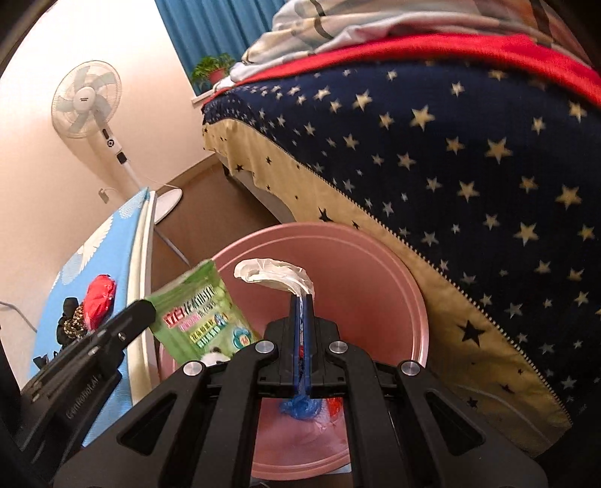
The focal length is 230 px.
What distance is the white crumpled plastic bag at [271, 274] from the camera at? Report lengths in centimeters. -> 14.0
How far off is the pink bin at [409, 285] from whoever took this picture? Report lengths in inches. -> 6.5
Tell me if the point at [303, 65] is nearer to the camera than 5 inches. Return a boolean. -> False
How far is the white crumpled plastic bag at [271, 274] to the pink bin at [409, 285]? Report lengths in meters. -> 0.107
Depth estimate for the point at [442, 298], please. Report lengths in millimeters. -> 141
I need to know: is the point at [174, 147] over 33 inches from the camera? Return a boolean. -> True
